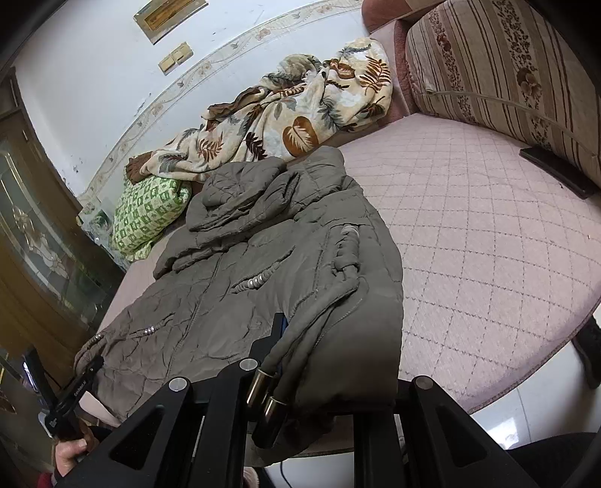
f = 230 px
Find the distance between the point at x=135, y=219 and the camera. Give it in millimetres.
about 751 mm
Depth check: is the point at x=416, y=296 in front of the point at x=323, y=62 from the camera's point of view? (Y/N)
Y
So how far away from us is the point at x=159, y=227 in this picture in millimetres?
about 795 mm
How far is the point at x=447, y=246 from where the picture was taken in millimetres?
about 211 mm
What is the depth value of the point at x=256, y=390 in millimetres?
about 69 mm
What is the Euclidean distance between the point at x=180, y=176 and the point at x=256, y=390 in millimetres?
about 810 mm
